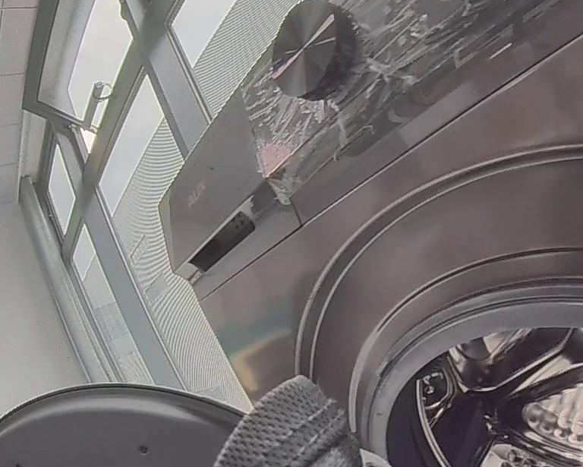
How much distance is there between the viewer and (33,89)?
97.91 inches

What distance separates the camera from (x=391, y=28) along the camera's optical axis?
7.19 inches

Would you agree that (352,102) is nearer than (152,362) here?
Yes

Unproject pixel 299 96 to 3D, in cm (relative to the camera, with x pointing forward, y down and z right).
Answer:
(22.4, -8.0, 0.4)

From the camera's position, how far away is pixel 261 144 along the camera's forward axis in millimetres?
274

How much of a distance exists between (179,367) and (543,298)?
2.587 m

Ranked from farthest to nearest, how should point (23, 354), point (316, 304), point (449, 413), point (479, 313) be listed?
1. point (23, 354)
2. point (449, 413)
3. point (316, 304)
4. point (479, 313)

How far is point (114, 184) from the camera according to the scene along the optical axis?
99.97 inches

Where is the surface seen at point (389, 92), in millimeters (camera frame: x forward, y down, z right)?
(194, -74, 50)

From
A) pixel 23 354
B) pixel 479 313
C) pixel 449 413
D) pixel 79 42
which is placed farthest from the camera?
pixel 23 354

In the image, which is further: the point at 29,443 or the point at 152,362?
the point at 152,362

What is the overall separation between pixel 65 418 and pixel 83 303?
3.701 m

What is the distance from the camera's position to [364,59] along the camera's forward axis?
198 millimetres

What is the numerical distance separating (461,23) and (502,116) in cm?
4.7

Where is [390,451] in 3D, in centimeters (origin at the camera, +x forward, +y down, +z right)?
(28.8, 17.8, 7.8)

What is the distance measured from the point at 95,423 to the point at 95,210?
9.015ft

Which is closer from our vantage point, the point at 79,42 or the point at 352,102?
the point at 352,102

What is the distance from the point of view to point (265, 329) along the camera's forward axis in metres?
0.348

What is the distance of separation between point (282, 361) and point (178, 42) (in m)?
1.728

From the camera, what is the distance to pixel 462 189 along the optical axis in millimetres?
188

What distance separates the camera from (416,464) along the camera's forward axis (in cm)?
31.9

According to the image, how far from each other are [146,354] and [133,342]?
324mm

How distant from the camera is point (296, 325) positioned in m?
0.315
